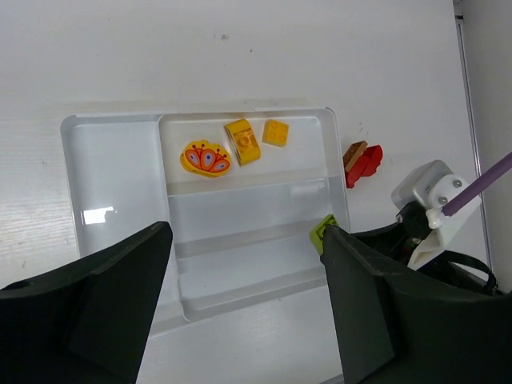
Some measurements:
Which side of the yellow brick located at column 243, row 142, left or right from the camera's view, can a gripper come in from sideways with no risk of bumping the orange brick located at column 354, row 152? left
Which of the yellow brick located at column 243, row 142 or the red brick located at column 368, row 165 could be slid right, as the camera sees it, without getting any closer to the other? the red brick
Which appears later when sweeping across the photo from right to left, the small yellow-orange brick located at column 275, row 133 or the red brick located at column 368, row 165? the small yellow-orange brick
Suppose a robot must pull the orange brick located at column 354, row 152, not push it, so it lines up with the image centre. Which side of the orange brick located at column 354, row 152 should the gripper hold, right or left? left
